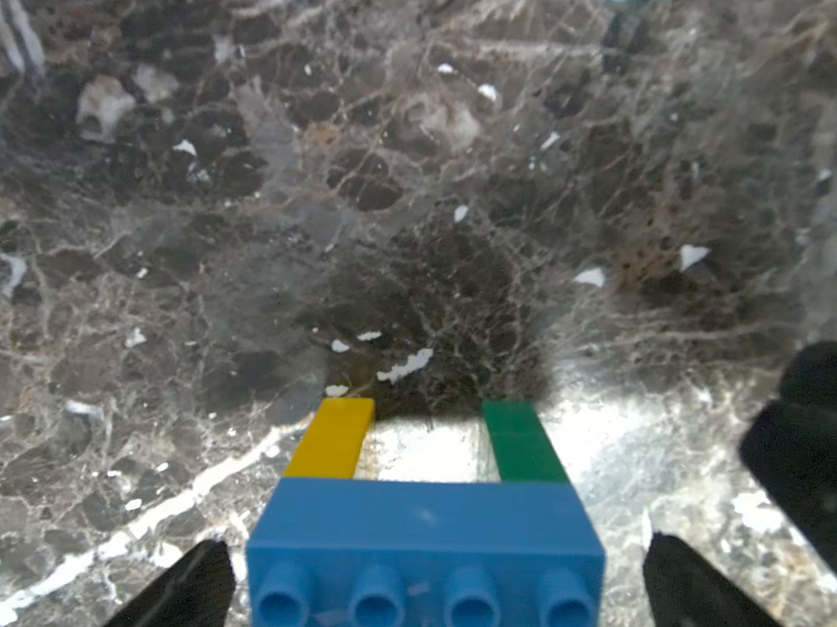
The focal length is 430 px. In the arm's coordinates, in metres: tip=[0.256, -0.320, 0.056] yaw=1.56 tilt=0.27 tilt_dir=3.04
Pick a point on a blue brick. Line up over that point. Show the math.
Blue brick: pixel (427, 523)
Going straight down, the gripper lands at: (431, 555)
Offset right in the image: about -0.001 m
Offset up in the image: about 0.017 m
Image right, in the arm's axes = (cos(yaw), sin(yaw)) = (cos(1.56), sin(1.56)) = (0.011, 1.000)
Image up, in the arm's axes = (-sin(yaw), cos(yaw)) = (-1.000, 0.011)
Move = offset right * image right + offset up * image up = -0.001 * (0.011, 1.000) + 0.017 * (-1.000, 0.011) = (-0.017, -0.001) m
New position = tip + move = (0.256, -0.320) + (-0.017, -0.001) = (0.239, -0.321) m
Distance to move = sqrt((-0.017)^2 + (-0.001)^2) = 0.017 m
Lined up already (within 0.02 m)? 0.017 < 0.02, so yes
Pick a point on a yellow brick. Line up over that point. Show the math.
Yellow brick: pixel (329, 437)
Going straight down, the gripper lands at: (431, 555)
Offset right in the image: about -0.025 m
Offset up in the image: about 0.018 m
Image right, in the arm's axes = (cos(yaw), sin(yaw)) = (cos(1.56), sin(1.56)) = (0.011, 1.000)
Image up, in the arm's axes = (-sin(yaw), cos(yaw)) = (-1.000, 0.011)
Move = offset right * image right + offset up * image up = -0.025 * (0.011, 1.000) + 0.018 * (-1.000, 0.011) = (-0.018, -0.025) m
New position = tip + move = (0.256, -0.320) + (-0.018, -0.025) = (0.238, -0.345) m
Distance to move = sqrt((-0.018)^2 + (-0.025)^2) = 0.031 m
Lined up already (within 0.02 m)? 0.031 >= 0.02, so no
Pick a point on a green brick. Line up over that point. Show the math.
Green brick: pixel (526, 445)
Going straight down, the gripper lands at: (431, 555)
Offset right in the image: about 0.024 m
Offset up in the image: about 0.016 m
Image right, in the arm's axes = (cos(yaw), sin(yaw)) = (cos(1.56), sin(1.56)) = (0.011, 1.000)
Image up, in the arm's axes = (-sin(yaw), cos(yaw)) = (-1.000, 0.011)
Move = offset right * image right + offset up * image up = 0.024 * (0.011, 1.000) + 0.016 * (-1.000, 0.011) = (-0.016, 0.024) m
New position = tip + move = (0.256, -0.320) + (-0.016, 0.024) = (0.240, -0.296) m
Distance to move = sqrt((-0.016)^2 + 0.024^2) = 0.029 m
Lined up already (within 0.02 m)? 0.029 >= 0.02, so no
